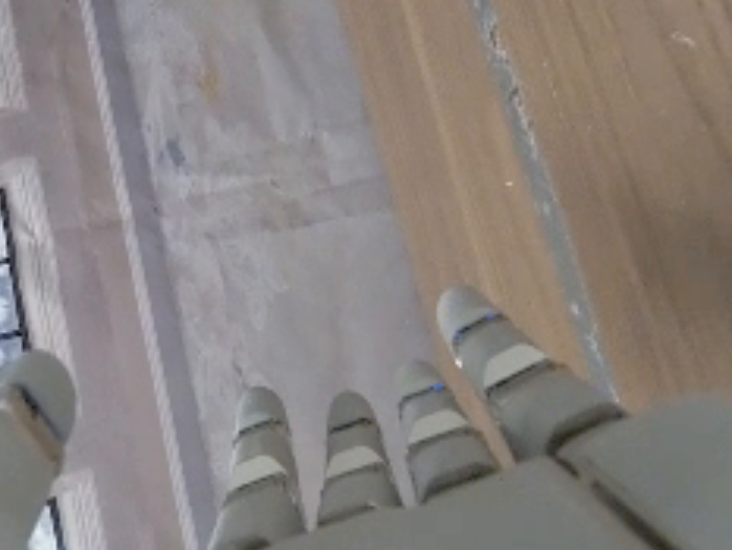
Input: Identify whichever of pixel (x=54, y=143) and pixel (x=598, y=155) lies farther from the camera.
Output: I'd go with pixel (x=54, y=143).
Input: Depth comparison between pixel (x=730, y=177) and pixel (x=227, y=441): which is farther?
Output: Pixel (x=227, y=441) is the farther one.
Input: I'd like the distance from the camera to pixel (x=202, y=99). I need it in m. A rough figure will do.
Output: Estimated at 0.56 m.
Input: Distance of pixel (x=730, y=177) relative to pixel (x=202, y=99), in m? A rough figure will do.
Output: About 0.45 m.
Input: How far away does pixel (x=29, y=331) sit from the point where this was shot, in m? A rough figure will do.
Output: Roughly 0.50 m.
